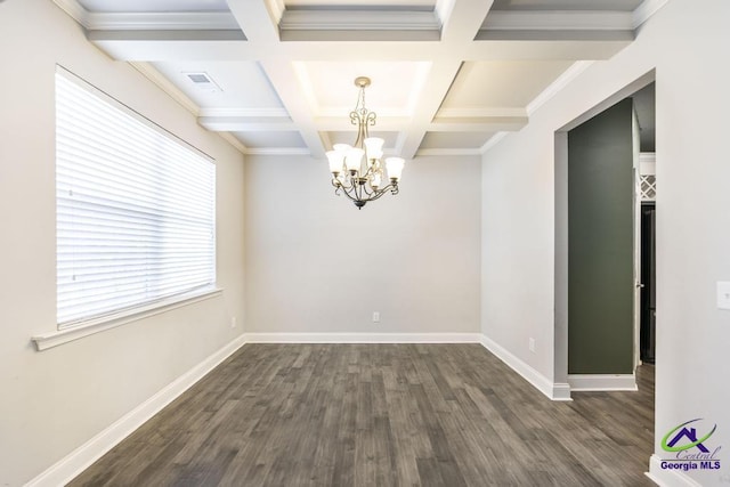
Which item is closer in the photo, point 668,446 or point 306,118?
point 668,446

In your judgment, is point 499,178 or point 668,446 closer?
point 668,446

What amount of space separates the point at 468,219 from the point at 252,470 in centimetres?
398

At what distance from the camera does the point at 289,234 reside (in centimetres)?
495

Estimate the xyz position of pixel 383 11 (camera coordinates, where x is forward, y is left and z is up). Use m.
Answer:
(2.08, -0.11, 1.37)

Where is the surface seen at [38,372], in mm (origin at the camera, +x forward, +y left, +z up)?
(1820, 1701, -671)

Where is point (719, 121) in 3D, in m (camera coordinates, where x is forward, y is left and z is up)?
(1.63, -1.65, 0.57)

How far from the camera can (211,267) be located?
3982 mm

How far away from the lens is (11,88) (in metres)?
1.69

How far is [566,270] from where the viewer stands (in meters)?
3.04

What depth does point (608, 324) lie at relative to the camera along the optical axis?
3.28 metres

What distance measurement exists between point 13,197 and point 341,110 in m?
2.55

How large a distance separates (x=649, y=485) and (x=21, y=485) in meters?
3.28

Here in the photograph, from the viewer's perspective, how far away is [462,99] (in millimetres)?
3250

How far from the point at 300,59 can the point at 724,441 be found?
10.0 feet

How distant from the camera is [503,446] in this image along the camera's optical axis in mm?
2338

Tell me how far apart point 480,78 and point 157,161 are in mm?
2762

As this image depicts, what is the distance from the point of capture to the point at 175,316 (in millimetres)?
3141

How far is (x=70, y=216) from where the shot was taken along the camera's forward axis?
6.70 ft

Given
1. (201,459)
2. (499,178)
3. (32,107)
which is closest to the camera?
(32,107)

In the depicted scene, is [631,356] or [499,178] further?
[499,178]

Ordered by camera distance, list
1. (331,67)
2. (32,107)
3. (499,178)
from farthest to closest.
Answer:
(499,178)
(331,67)
(32,107)

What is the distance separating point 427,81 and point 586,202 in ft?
6.31
